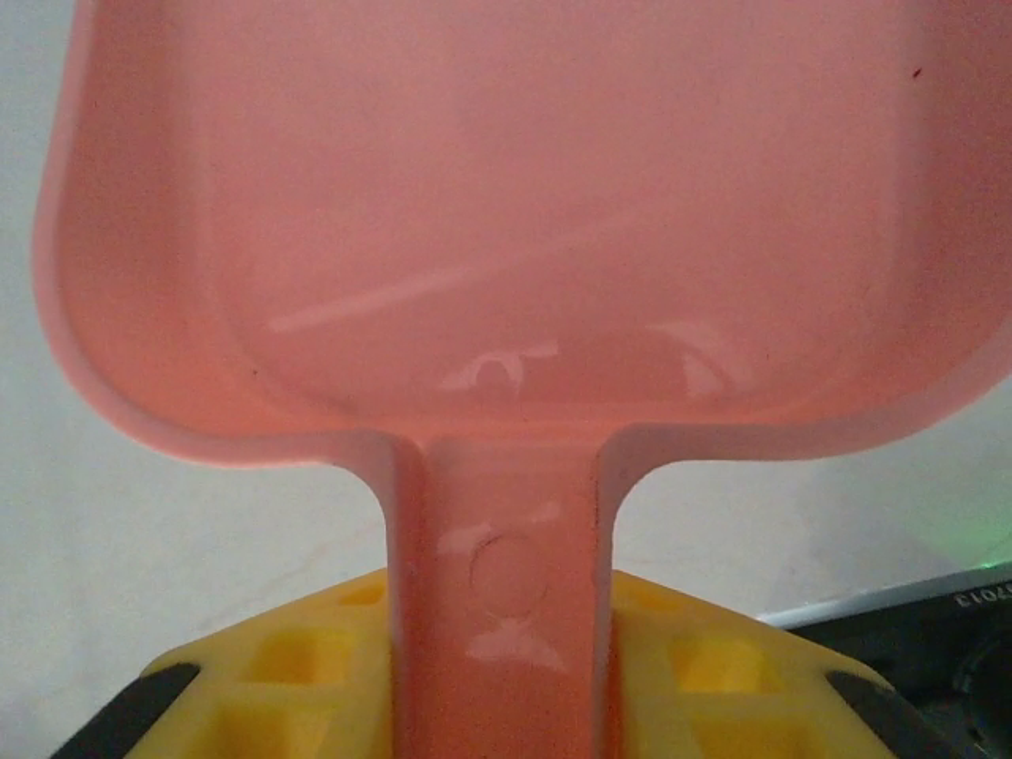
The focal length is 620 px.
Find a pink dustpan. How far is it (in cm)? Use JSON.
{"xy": [497, 260], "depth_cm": 10.9}
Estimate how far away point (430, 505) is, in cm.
7.2
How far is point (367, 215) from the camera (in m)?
0.11
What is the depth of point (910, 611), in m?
0.24
